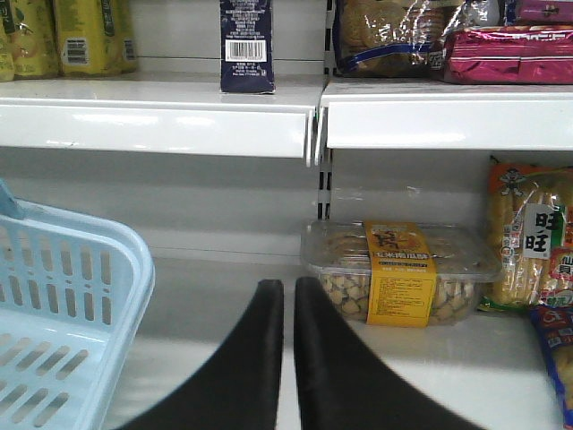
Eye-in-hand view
Which one is closer to the fingertips here, the yellow label seen at (x=403, y=284) or the light blue basket? light blue basket
